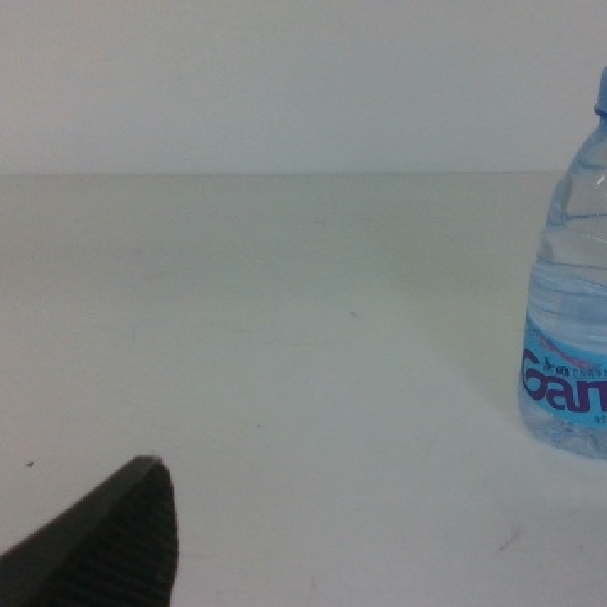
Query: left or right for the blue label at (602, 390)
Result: Right, I think.
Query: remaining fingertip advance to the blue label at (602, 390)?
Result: Roughly 18.3 cm.
